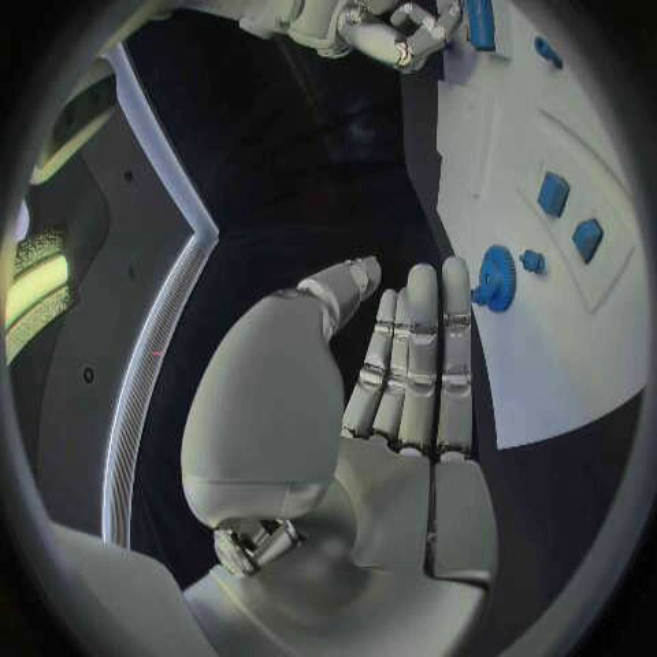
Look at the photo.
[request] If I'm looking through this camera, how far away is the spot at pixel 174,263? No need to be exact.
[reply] Approx. 1132 millimeters.
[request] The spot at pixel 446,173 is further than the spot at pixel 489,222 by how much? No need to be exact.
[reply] Approx. 91 millimeters.
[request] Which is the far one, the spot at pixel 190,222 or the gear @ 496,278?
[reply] The spot at pixel 190,222.
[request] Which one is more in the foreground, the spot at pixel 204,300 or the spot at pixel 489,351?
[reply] The spot at pixel 489,351.
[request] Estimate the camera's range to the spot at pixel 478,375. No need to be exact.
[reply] Approx. 242 millimeters.
